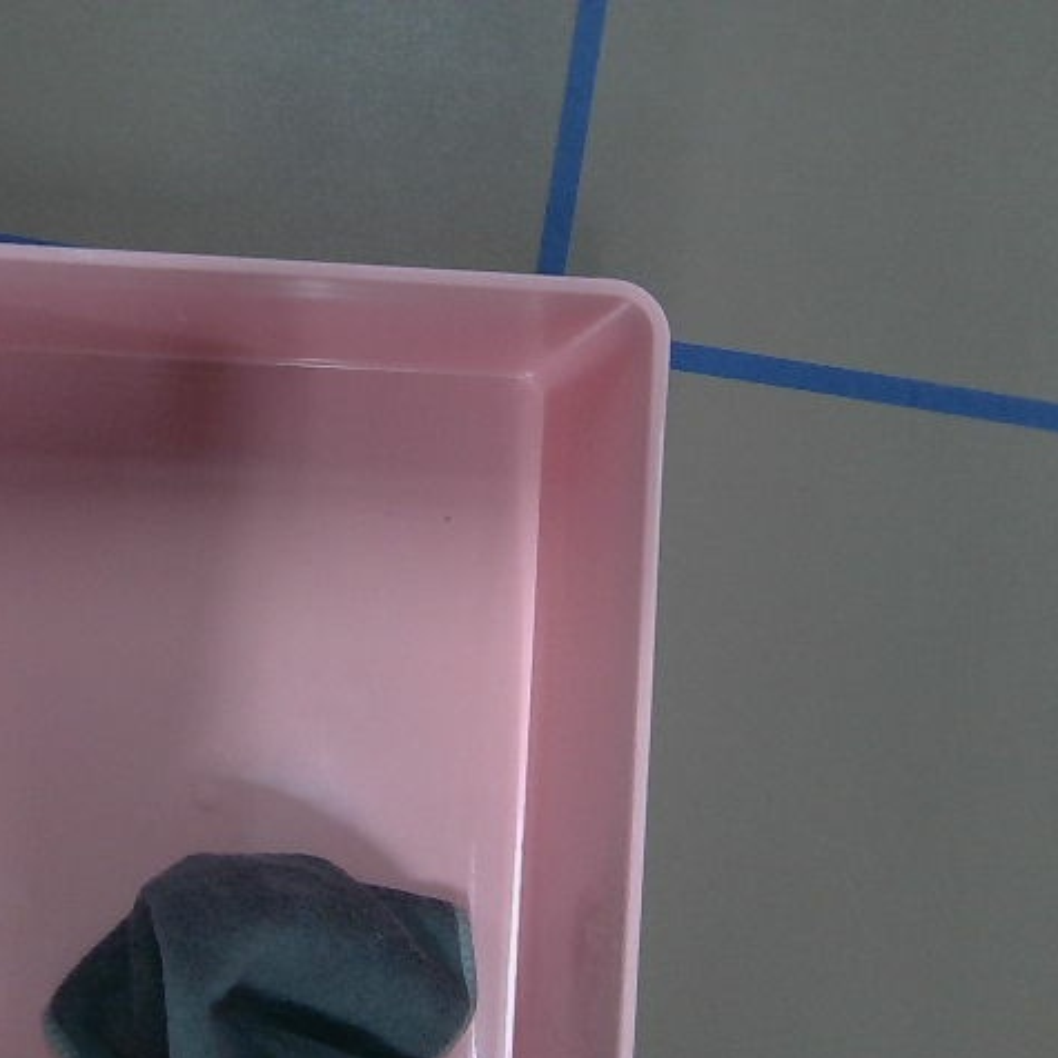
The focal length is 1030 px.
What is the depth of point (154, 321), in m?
0.316
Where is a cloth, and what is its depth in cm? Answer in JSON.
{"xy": [275, 972], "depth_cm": 31.2}
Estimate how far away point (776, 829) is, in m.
0.373
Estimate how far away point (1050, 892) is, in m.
0.379
